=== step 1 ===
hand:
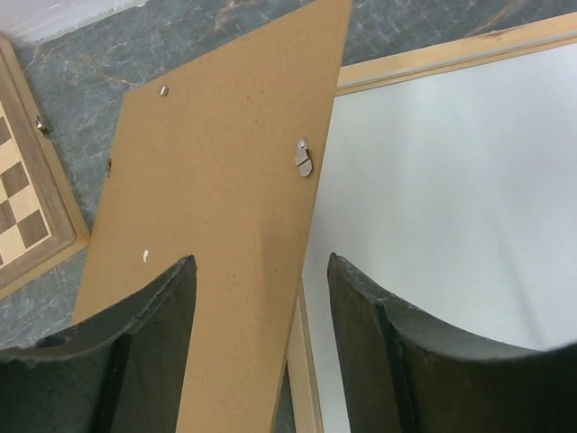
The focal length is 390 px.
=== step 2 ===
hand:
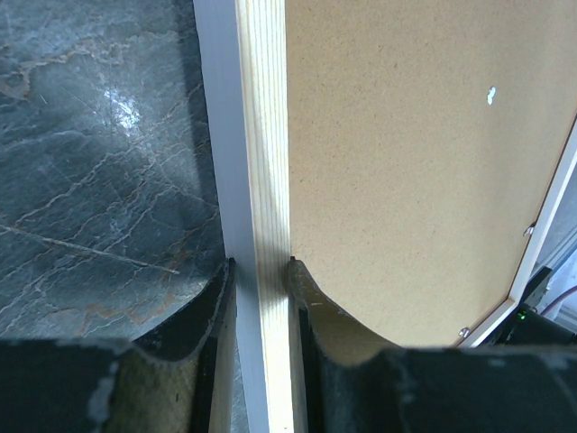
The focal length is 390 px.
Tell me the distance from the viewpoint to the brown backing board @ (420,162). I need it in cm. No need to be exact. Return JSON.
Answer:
{"answer_cm": 20}
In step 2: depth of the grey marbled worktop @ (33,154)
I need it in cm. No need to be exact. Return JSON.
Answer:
{"answer_cm": 9}
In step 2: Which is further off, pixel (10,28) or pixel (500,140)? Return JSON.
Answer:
{"answer": "pixel (500,140)"}
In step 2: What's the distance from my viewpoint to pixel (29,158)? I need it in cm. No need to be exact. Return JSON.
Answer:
{"answer_cm": 9}
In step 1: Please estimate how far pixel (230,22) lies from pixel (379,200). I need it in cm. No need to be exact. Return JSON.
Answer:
{"answer_cm": 24}
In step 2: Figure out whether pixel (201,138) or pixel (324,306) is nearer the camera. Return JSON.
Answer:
{"answer": "pixel (324,306)"}
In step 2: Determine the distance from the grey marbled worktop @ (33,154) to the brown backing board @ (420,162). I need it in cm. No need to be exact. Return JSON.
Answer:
{"answer_cm": 17}
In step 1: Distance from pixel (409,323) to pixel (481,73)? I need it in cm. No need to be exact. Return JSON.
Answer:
{"answer_cm": 34}
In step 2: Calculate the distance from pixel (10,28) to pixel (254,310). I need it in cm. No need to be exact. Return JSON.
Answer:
{"answer_cm": 8}
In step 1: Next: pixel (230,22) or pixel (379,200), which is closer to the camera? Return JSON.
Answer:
{"answer": "pixel (379,200)"}
